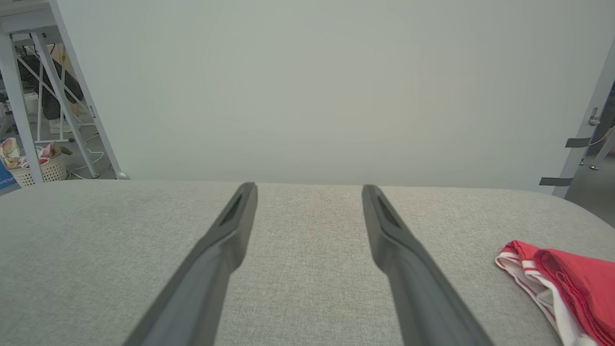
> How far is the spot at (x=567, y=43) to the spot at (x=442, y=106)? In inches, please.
Best guess: 9.1 in.
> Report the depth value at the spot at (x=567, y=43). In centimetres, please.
It's 46.5 cm away.
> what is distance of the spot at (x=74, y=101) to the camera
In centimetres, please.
It's about 217.3 cm away.
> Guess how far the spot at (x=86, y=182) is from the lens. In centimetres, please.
52.6 cm.
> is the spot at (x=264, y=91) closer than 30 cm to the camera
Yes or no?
No
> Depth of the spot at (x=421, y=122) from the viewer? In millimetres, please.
That's 578 mm.
